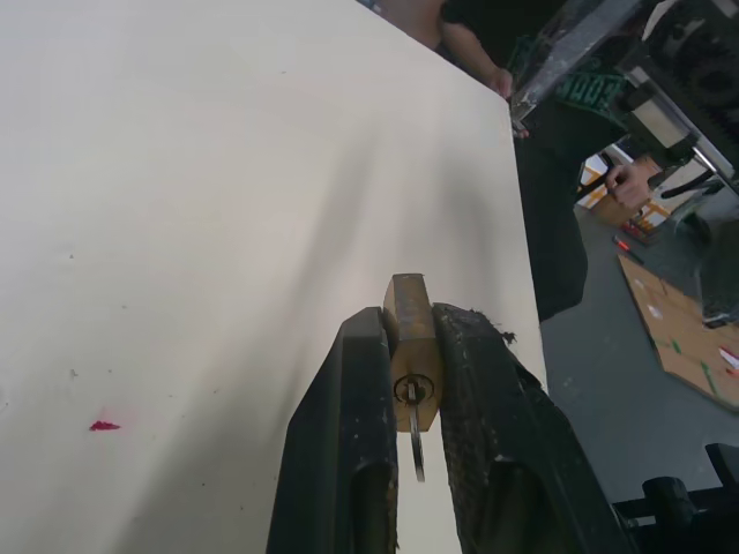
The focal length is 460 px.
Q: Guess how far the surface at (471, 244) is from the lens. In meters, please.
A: Maybe 0.278 meters.
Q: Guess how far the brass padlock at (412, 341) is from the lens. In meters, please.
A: Maybe 0.085 meters.
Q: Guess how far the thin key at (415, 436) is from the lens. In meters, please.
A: Maybe 0.083 meters.
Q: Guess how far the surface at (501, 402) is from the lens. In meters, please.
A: Maybe 0.066 meters.
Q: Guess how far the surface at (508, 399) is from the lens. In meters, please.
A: Maybe 0.066 meters.
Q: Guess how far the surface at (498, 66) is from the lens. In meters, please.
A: Maybe 0.944 meters.
